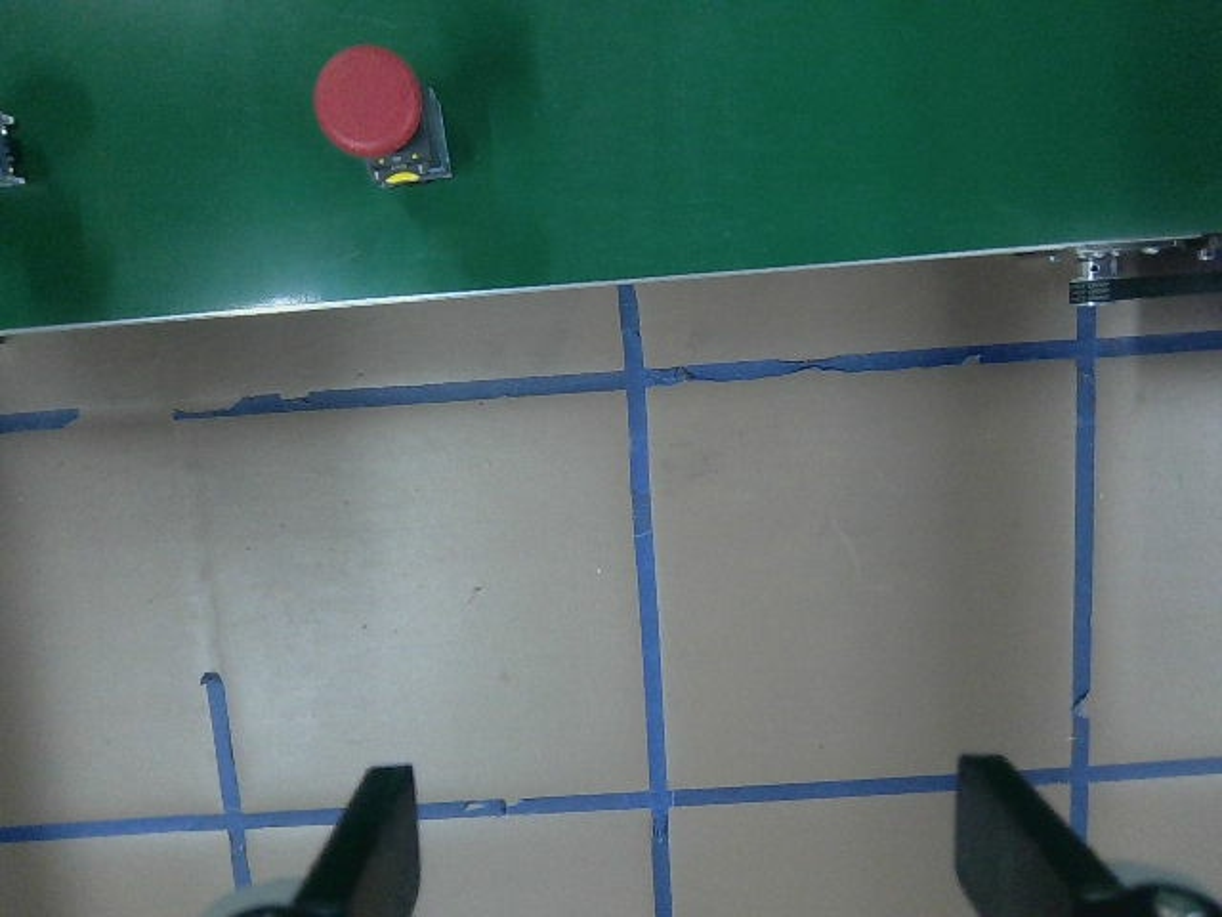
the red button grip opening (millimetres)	39
